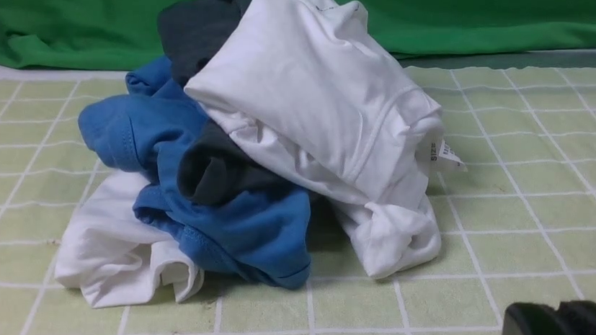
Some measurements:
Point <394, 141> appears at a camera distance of 14.7 in.
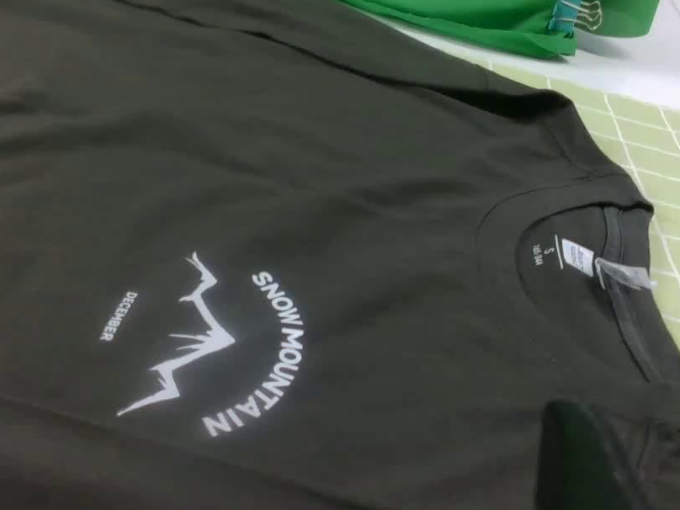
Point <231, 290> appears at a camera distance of 13.2 in.
